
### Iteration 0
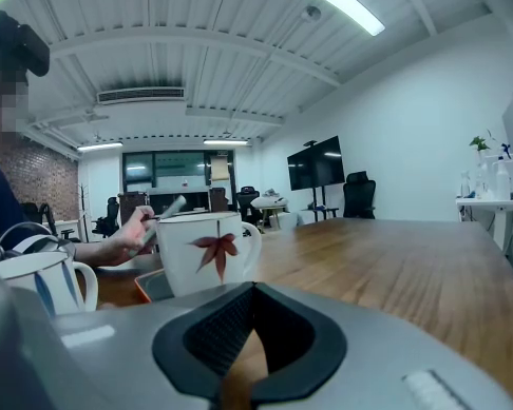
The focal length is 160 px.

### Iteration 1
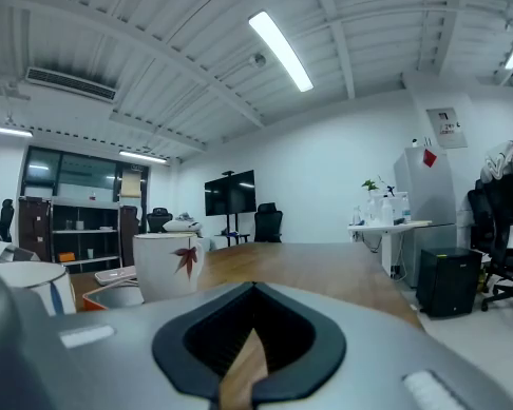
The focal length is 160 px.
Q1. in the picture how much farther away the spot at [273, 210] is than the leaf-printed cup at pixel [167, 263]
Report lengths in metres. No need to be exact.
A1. 2.5

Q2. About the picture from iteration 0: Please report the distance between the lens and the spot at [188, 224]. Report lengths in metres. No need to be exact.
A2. 0.1

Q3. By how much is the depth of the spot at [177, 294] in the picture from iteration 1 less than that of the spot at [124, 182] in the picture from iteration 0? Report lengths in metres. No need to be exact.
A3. 3.7

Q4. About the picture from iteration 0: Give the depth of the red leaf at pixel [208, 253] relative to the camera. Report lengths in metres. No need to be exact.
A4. 0.1

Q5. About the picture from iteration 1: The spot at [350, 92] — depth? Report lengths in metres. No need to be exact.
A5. 2.0

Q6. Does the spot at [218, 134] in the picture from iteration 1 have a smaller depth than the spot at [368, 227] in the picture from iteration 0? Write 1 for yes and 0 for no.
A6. 0

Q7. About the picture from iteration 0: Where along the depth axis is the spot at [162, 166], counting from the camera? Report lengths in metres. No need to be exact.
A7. 4.3

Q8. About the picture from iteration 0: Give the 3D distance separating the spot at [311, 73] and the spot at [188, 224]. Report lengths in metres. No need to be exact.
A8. 2.9

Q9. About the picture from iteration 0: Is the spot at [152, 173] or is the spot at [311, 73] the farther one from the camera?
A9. spot at [152, 173]

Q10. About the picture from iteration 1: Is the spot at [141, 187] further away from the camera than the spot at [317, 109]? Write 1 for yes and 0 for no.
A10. 1

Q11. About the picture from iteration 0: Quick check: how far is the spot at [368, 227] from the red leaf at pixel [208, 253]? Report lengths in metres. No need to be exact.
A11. 0.6

